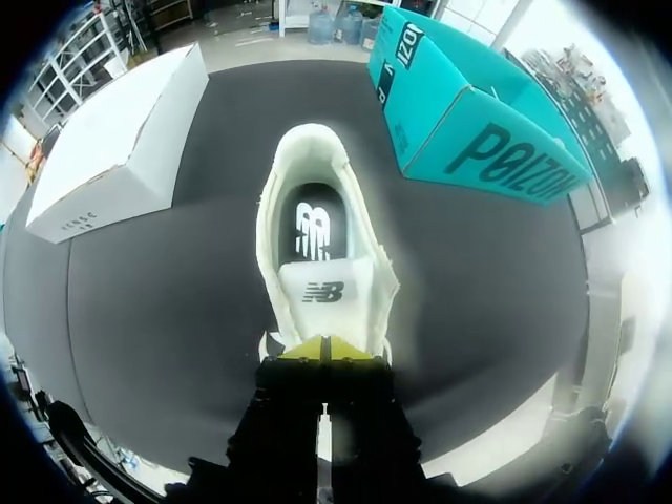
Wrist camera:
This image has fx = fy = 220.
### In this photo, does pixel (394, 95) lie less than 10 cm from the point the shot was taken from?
nope

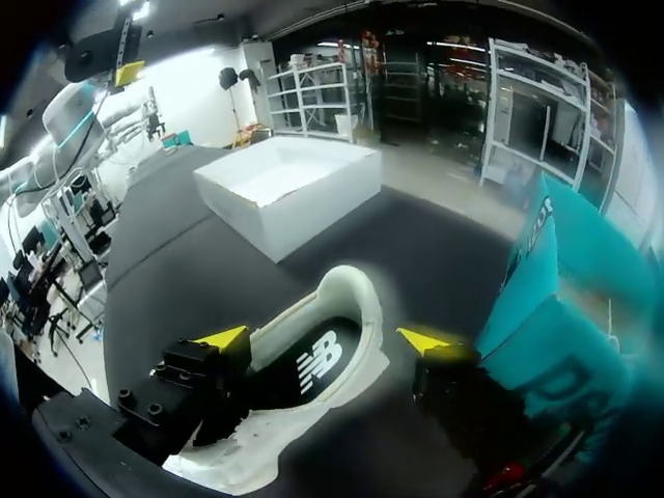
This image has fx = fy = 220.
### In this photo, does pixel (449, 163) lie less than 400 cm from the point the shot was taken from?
yep

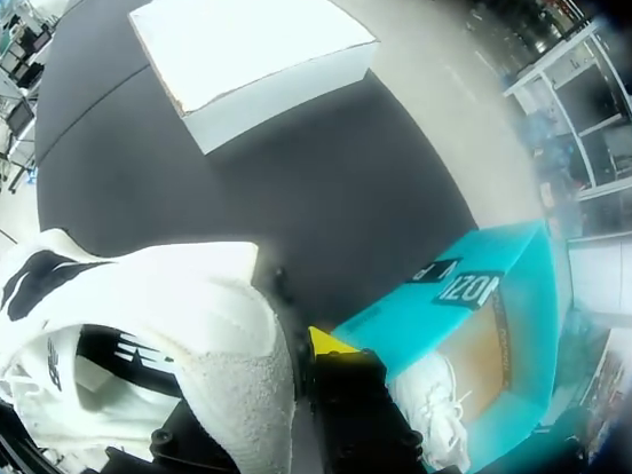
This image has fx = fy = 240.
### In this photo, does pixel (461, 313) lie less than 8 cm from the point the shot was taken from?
nope

